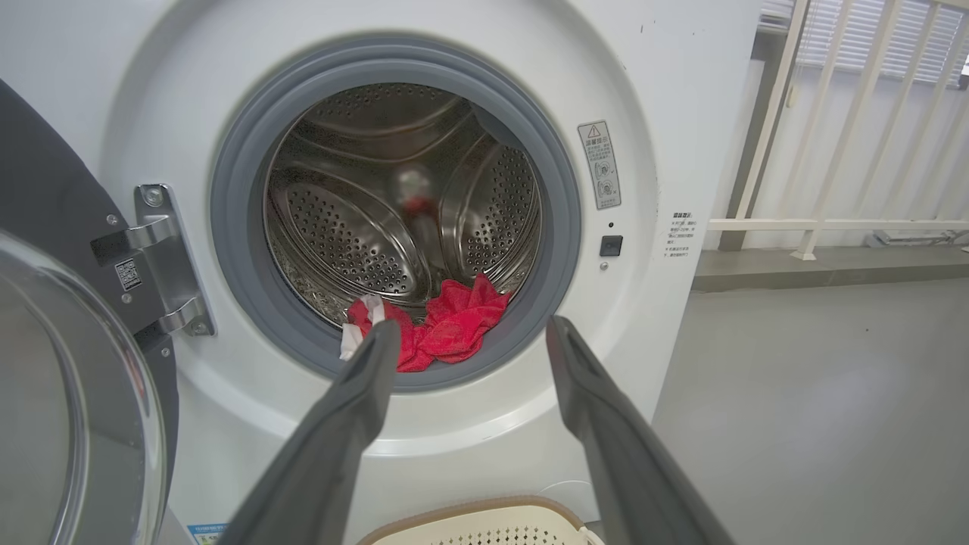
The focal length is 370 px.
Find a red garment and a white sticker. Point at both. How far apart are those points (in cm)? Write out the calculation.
Red garment: at (465, 311), depth ~ 44.5 cm
White sticker: at (593, 131), depth ~ 33.0 cm
Difference in the image plane ~ 20.8 cm
Depth difference = 44.5 - 33.0 = 11.5 cm
Total distance = sqrt(difference in the image plane**2 + depth difference**2) = sqrt(20.8**2 + 11.5**2) = 23.8 cm
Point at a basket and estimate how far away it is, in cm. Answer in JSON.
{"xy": [523, 519], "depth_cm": 47.9}
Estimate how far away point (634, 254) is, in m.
0.389
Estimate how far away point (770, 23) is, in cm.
120.5
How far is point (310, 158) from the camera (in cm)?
63.3
